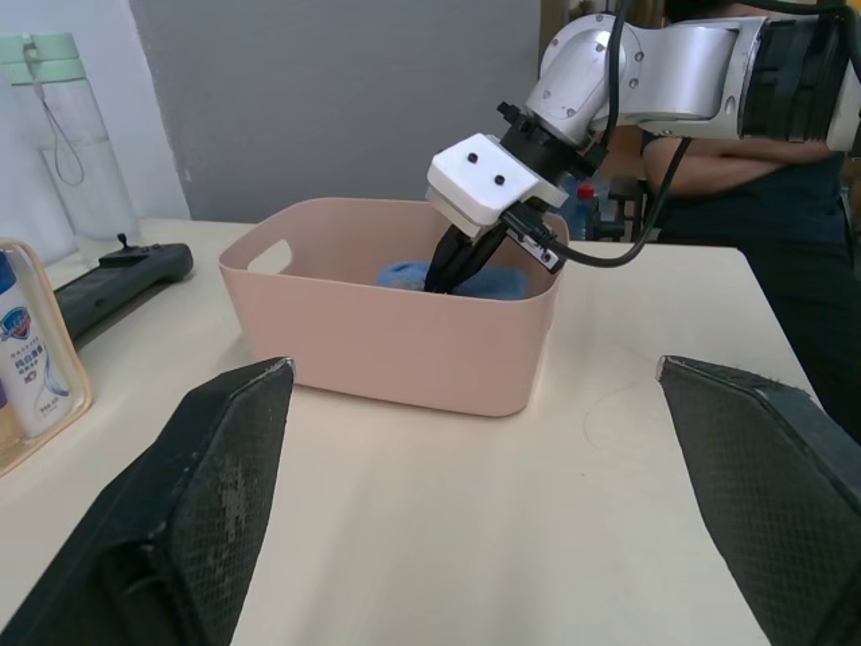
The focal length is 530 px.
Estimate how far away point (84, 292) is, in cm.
50.8
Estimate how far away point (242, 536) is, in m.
0.073
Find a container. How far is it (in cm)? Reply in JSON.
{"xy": [43, 66], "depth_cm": 52.0}
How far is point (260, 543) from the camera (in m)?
0.080
